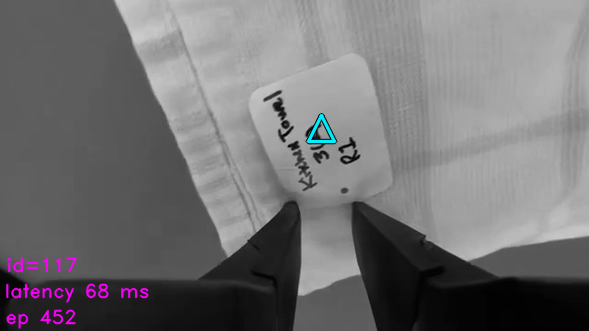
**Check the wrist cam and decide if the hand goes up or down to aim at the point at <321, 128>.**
Up.

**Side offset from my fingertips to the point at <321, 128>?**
Left: 0.2 cm.

